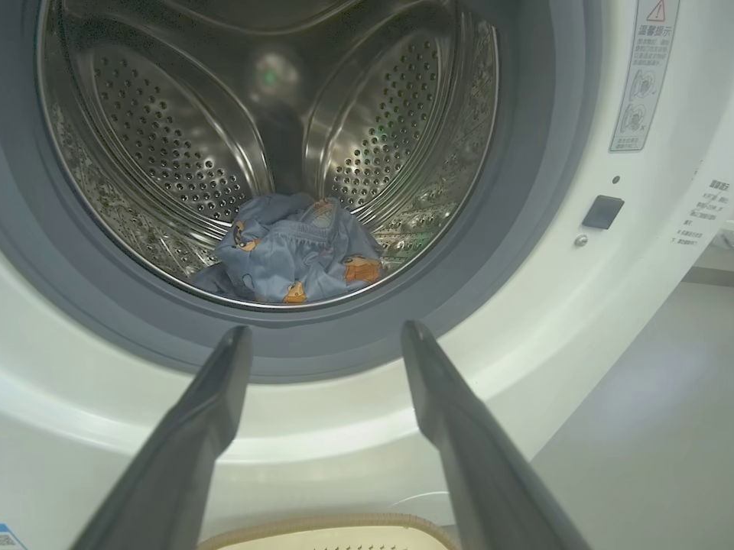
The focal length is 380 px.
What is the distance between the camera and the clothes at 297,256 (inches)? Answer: about 13.3 inches
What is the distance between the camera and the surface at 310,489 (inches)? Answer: about 13.2 inches
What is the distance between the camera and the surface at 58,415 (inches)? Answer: about 8.8 inches
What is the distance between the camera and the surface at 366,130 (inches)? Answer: about 19.6 inches
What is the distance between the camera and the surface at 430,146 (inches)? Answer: about 19.8 inches
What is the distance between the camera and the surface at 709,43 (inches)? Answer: about 7.3 inches
